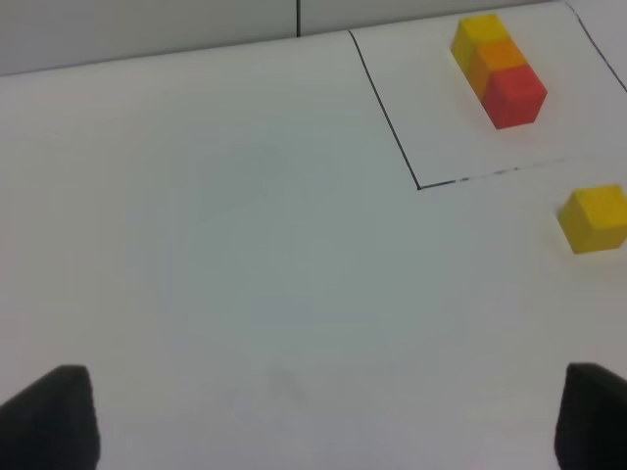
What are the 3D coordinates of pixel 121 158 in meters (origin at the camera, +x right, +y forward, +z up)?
(-0.184, 0.559, 0.076)

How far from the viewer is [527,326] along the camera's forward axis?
459 millimetres

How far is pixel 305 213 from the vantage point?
1.711ft

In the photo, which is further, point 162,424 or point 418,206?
point 418,206

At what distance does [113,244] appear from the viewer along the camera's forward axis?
1.647ft

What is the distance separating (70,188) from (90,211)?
0.119ft

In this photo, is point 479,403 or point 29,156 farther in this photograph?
point 29,156

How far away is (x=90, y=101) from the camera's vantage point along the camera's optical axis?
0.602 meters

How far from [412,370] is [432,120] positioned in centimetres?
26.4

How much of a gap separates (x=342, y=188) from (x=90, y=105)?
0.271 meters

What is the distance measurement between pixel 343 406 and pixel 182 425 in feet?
0.368

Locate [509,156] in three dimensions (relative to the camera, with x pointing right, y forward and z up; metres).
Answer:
(0.179, 0.560, 0.078)

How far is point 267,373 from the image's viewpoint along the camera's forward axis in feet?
1.428

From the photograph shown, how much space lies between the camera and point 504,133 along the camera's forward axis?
57.5 cm

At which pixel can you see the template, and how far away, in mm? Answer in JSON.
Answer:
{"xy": [499, 69], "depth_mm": 569}

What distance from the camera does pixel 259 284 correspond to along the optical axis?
18.87 inches

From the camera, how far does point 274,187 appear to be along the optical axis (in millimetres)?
538

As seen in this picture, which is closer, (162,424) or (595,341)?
(162,424)
